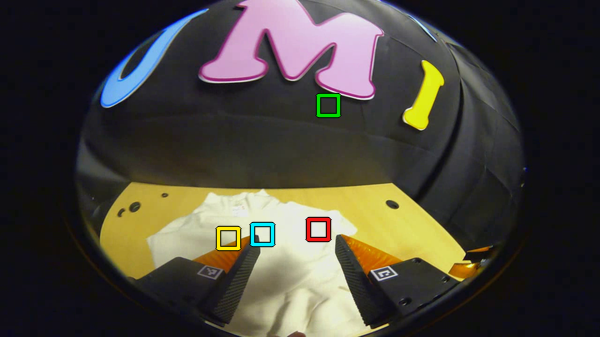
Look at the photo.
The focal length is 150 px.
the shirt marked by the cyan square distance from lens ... 28.6 centimetres.
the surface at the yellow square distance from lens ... 26.0 centimetres.
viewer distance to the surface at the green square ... 27.3 centimetres.
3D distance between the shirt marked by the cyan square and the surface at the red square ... 12.1 centimetres.
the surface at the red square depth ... 31.1 centimetres.
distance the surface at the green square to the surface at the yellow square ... 37.5 centimetres.
